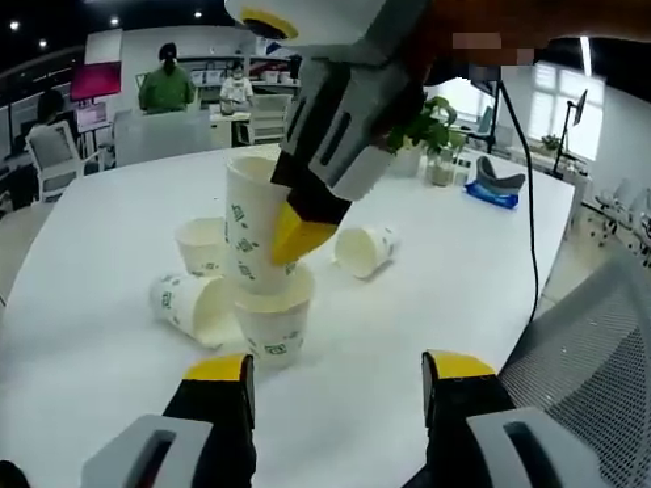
**Question:** Estimate depth: the upright cup at pixel [276, 324]. Roughly is fine. Answer in a sentence.
**Answer:** As far as I can tell, the upright cup at pixel [276, 324] is 0.22 metres from the camera.

**Question:** How far from the camera would you say the white paper cup at pixel [248, 231] is? Roughly is fine. Answer in a sentence.
**Answer:** The white paper cup at pixel [248, 231] lies at roughly 0.17 metres from the camera.

**Question:** Could you estimate how far the surface at [411, 26] is from the camera? Roughly is fine. Answer in a sentence.
**Answer:** From the viewpoint of this photo, the surface at [411, 26] is 0.08 metres away.

**Question:** The surface at [271, 340] further away than the surface at [328, 17]?
**Answer:** yes

**Question:** How much distance lies between the upright cup at pixel [276, 324] and the surface at [567, 196], point to point? Roughly is fine. Answer in a sentence.
**Answer:** Taking depth into account, the upright cup at pixel [276, 324] and the surface at [567, 196] are 1.51 metres apart.

**Question:** Judging from the image, how far is the surface at [411, 26] from the white paper cup at pixel [248, 231]? Roughly is fine. Answer in a sentence.
**Answer:** The surface at [411, 26] and the white paper cup at pixel [248, 231] are 0.14 metres apart.

